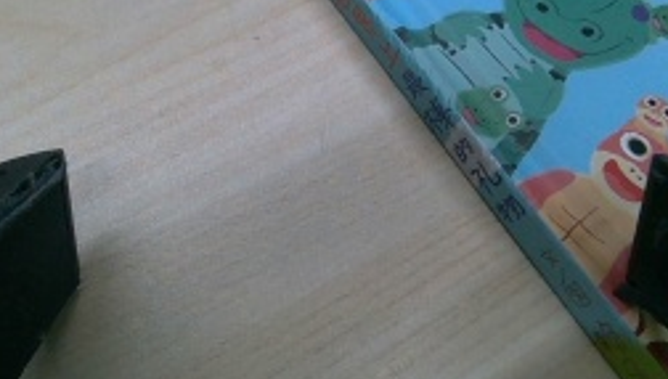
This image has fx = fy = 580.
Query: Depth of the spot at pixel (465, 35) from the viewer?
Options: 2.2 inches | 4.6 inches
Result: 4.6 inches
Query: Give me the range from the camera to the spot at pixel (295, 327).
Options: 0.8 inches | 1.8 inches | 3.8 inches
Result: 3.8 inches
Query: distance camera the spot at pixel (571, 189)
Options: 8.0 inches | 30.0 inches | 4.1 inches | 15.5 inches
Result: 4.1 inches
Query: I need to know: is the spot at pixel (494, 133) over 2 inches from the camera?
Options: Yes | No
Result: Yes
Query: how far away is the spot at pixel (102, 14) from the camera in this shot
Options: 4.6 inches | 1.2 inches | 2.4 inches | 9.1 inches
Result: 4.6 inches
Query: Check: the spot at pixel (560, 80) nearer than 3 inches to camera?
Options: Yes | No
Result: No
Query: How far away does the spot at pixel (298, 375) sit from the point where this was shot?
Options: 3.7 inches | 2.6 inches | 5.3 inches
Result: 3.7 inches
